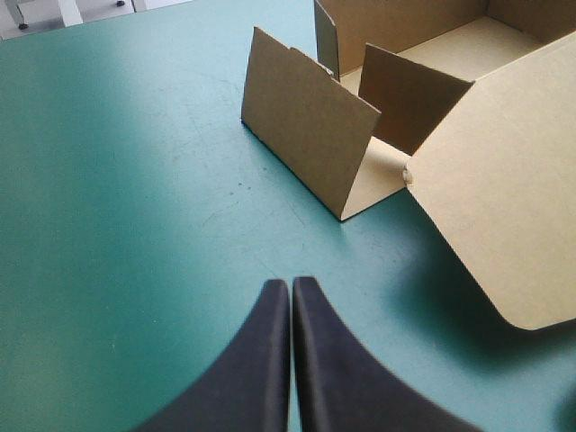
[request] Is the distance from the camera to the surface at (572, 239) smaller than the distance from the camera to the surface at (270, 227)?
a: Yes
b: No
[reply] a: Yes
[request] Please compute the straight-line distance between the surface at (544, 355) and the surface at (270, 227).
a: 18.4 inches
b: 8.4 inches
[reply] b: 8.4 inches
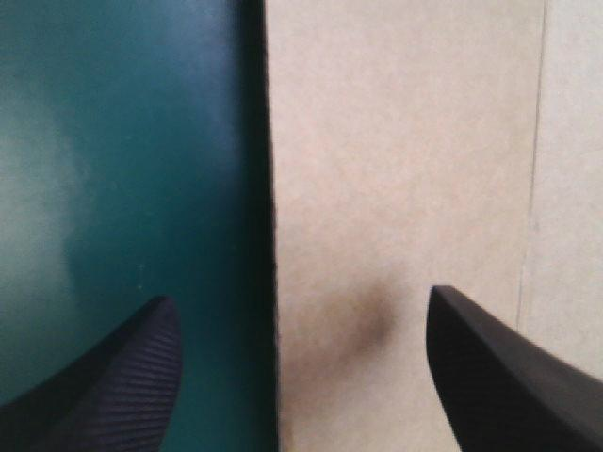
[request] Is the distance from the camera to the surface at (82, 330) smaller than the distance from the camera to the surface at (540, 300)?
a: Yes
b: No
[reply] a: Yes
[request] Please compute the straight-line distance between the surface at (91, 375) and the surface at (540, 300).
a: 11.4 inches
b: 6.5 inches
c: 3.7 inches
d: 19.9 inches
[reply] b: 6.5 inches
